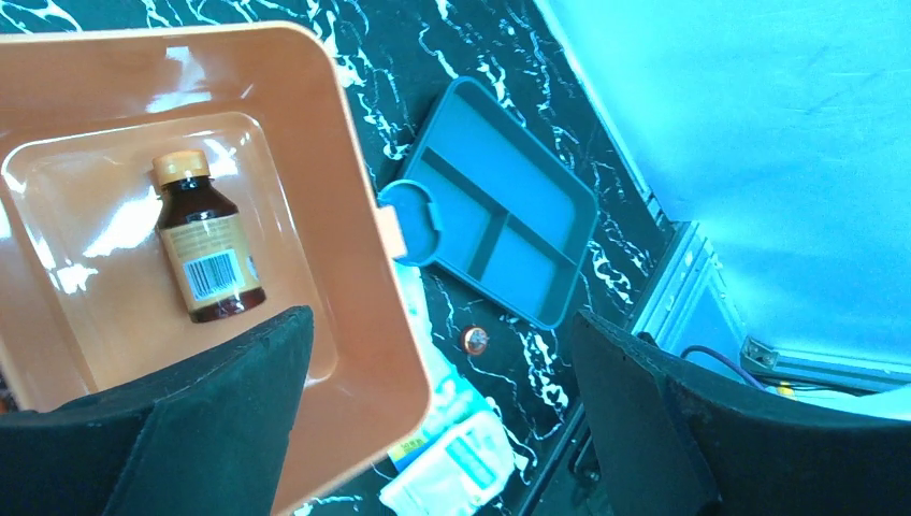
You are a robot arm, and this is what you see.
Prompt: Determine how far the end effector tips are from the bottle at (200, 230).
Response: 182 millimetres.

